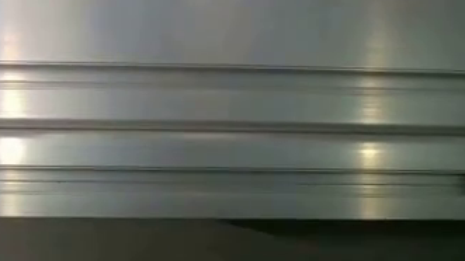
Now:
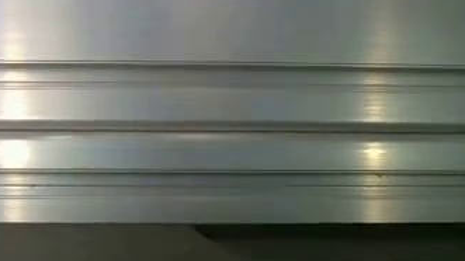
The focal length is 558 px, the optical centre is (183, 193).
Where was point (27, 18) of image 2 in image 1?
[34, 25]
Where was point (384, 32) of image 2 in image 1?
[383, 38]
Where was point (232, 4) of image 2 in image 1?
[238, 12]
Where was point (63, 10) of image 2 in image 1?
[71, 17]
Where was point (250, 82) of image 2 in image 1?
[255, 88]
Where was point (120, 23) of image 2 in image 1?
[127, 29]
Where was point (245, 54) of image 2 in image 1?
[250, 60]
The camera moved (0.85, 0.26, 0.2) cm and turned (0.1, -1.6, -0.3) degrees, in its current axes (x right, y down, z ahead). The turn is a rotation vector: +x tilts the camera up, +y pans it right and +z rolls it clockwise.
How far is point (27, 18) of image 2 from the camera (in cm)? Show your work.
In image 1: (34, 25)
Lens distortion: small
Without the rotation = (34, 25) rotated by (-0.1, 1.6, 0.3) degrees = (52, 27)
Parallax in x = 52 - 27 = 25 px
Pixels from centre = 52 - 183 = -131 px
Depth = (focal length * move right - pixels from centre * move ahead) / parallax = (558 * 0.85 - (-131) * 0.2) / 25 = (474.3 - (-26.2)) / 25 = 500.5 / 25 = 20.0 cm
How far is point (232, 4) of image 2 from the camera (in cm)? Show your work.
In image 1: (238, 12)
Lens distortion: small
Without the rotation = (238, 12) rotated by (-0.1, 1.6, 0.3) degrees = (255, 13)
Parallax in x = 255 - 232 = 23 px
Pixels from centre = 255 - 183 = 72 px
Depth = (focal length * move right - pixels from centre * move ahead) / parallax = (558 * 0.85 - 72 * 0.2) / 23 = (474.3 - 14.4) / 23 = 459.9 / 23 = 20.0 cm
